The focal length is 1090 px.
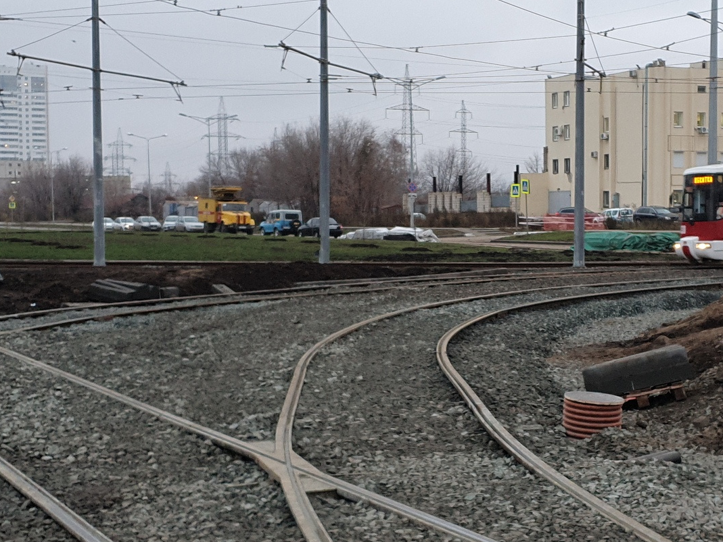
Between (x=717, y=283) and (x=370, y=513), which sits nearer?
(x=370, y=513)

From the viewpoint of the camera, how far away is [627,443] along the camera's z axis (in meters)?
9.00

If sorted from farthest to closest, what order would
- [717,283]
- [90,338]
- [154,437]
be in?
[717,283]
[90,338]
[154,437]

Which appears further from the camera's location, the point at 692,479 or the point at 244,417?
the point at 244,417

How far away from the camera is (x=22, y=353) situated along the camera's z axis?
1421 centimetres

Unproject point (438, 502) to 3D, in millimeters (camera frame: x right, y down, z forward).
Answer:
(495, 1467, 6922)

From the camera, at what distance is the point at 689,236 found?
87.0 feet

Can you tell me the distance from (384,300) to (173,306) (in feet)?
12.2

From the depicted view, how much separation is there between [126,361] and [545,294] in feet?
29.1

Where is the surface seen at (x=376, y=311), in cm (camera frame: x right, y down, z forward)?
(25, 63, 1715)

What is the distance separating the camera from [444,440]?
886 cm

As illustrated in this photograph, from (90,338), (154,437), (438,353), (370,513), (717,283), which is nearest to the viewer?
(370,513)

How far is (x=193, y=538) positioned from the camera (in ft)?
21.3

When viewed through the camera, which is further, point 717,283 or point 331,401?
point 717,283

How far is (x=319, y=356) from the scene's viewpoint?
1271cm

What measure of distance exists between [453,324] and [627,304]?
4.90m

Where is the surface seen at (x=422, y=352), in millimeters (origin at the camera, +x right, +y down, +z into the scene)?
(730, 962, 12883)

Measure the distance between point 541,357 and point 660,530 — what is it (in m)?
7.68

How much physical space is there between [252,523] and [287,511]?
0.80ft

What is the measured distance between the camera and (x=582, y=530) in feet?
20.2

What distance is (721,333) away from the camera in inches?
534

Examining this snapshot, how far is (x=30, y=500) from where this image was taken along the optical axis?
24.3ft

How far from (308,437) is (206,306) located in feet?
35.8
